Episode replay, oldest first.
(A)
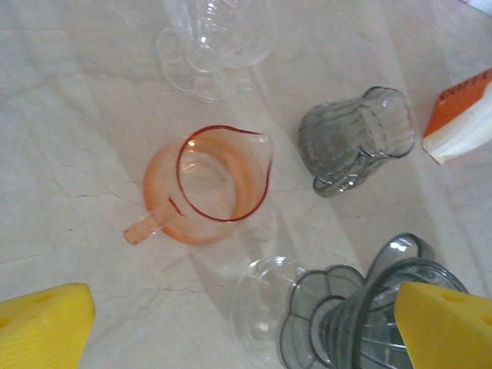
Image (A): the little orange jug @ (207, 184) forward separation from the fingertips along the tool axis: 21.1 cm
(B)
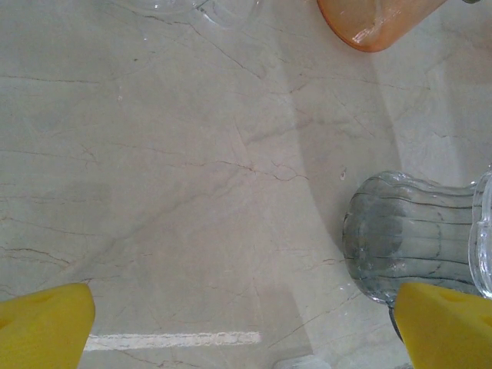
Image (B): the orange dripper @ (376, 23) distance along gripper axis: 19.3 cm
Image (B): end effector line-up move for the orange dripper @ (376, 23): 10.4 cm right and 8.4 cm up
